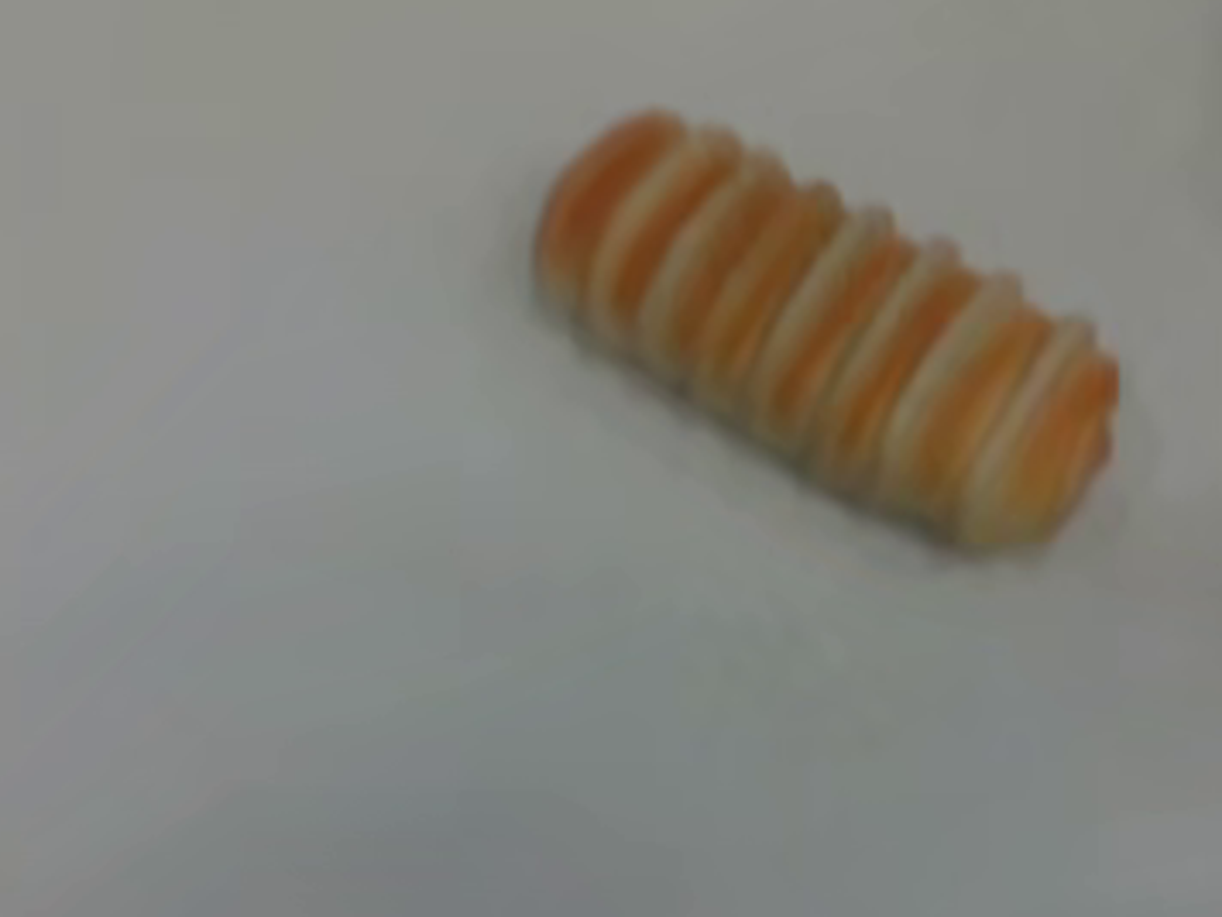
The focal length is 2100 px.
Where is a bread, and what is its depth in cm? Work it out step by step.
Location: (890, 365)
Opposite edges: (552, 189), (1093, 474)
Span in pixels = sqrt((1093 - 552)^2 + (474 - 189)^2) = 611 px
Physical span ≈ 13.4 cm
Depth = focal length * physical span / span in pixels = 2100 * 13.4 / 611 = 46.1 cm
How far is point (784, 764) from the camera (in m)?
0.44
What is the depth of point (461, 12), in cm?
54.5
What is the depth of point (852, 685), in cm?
45.1
